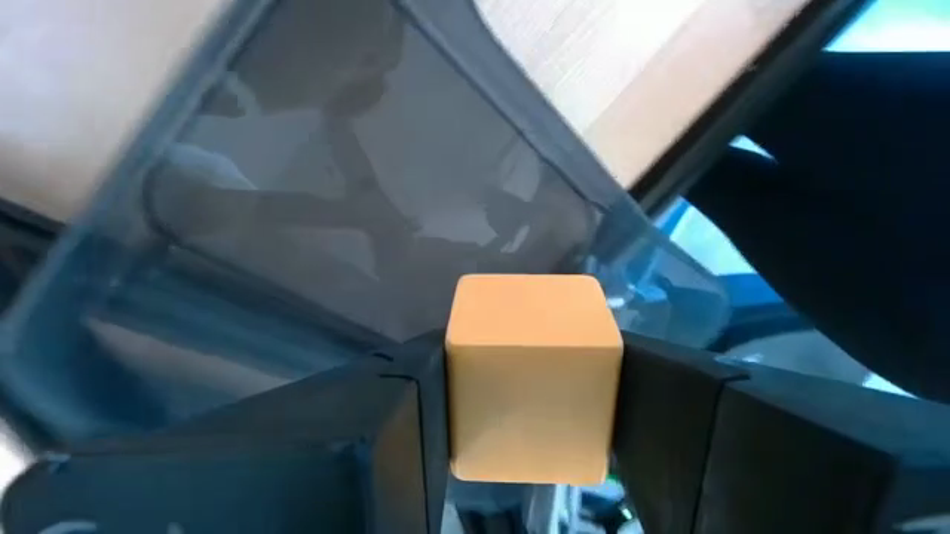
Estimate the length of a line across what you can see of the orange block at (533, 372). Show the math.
Physical span ≈ 4.5 cm
Edge pixels: (533, 275), (533, 482)
Span in pixels = 482 - 275 = 207 px
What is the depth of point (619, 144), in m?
0.249
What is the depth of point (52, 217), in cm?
16.7
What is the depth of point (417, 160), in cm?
21.8
